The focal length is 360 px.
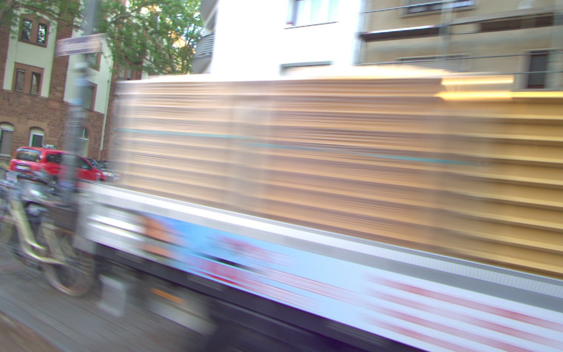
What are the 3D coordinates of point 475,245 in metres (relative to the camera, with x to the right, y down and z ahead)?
(0.95, 0.33, 1.74)

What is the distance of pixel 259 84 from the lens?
2.16 meters

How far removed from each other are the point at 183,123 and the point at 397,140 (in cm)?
147

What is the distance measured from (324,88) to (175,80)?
1.12m

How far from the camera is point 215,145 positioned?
92.6 inches

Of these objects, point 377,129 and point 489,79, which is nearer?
point 489,79

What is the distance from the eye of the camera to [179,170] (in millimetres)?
2448

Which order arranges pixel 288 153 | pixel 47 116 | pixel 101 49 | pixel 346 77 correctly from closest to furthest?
pixel 346 77 < pixel 288 153 < pixel 101 49 < pixel 47 116

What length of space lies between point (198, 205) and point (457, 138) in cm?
157

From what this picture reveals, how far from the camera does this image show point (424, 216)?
5.55 feet

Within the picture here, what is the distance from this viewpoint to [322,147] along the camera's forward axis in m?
1.93

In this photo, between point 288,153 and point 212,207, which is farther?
point 212,207

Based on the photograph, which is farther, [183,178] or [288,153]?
[183,178]

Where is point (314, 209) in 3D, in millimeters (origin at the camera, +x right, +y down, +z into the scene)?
(178, 170, 1931)

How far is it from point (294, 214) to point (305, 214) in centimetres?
7

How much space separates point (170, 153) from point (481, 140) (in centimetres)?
191

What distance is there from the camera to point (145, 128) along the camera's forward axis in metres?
2.62

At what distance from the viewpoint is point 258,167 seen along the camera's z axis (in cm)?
209

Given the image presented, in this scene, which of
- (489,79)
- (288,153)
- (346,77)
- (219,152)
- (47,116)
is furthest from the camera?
(47,116)

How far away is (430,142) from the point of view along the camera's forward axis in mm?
1646

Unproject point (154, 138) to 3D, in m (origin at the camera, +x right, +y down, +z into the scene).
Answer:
(-0.90, -0.25, 2.60)

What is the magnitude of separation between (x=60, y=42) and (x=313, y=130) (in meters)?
3.94

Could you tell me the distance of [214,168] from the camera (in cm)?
235
